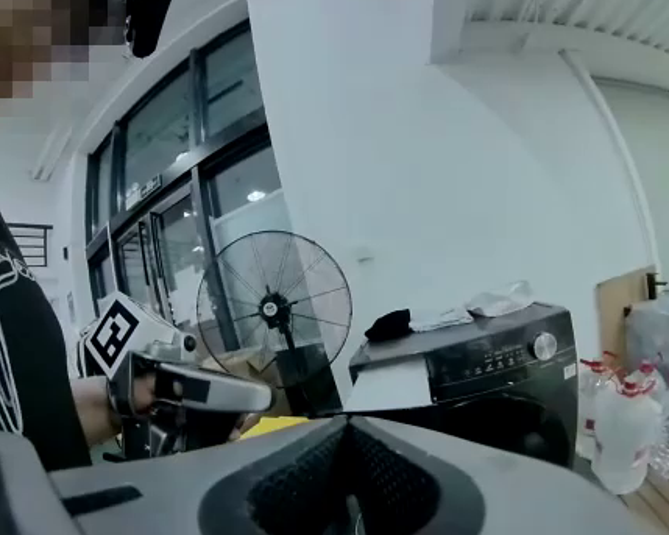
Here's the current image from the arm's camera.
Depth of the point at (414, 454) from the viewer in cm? Around 6 centimetres.
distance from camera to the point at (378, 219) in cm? Around 137 centimetres.
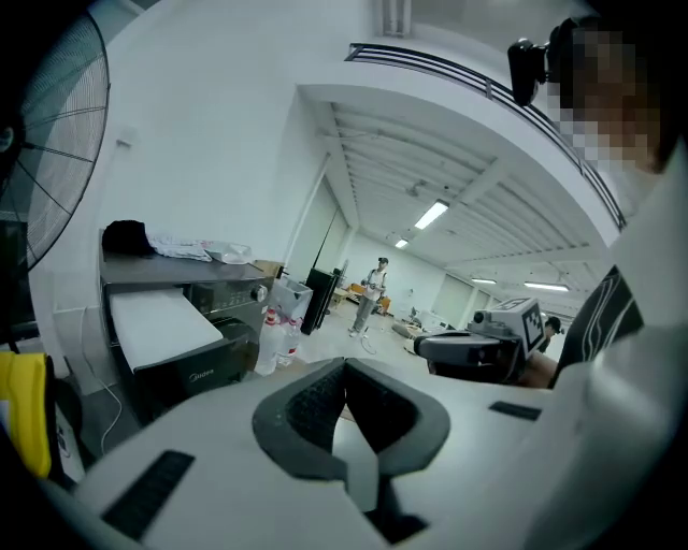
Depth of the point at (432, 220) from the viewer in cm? Around 251 centimetres.
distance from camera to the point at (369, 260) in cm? Around 543 centimetres.
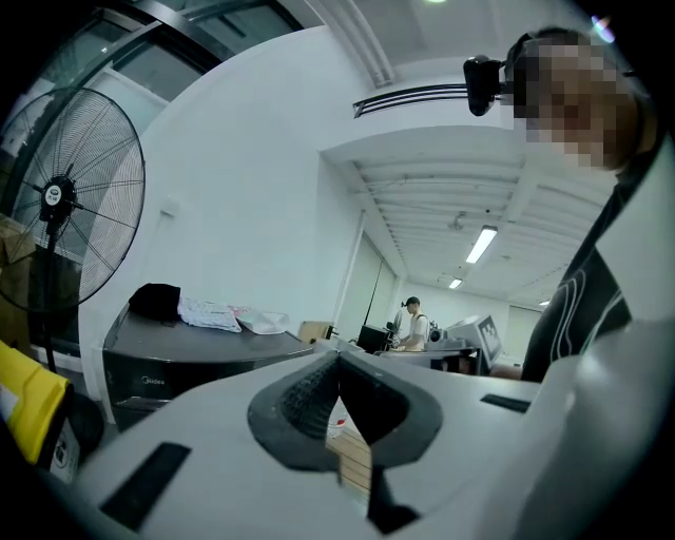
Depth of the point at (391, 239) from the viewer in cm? Around 354 centimetres.
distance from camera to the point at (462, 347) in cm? Around 16 centimetres.
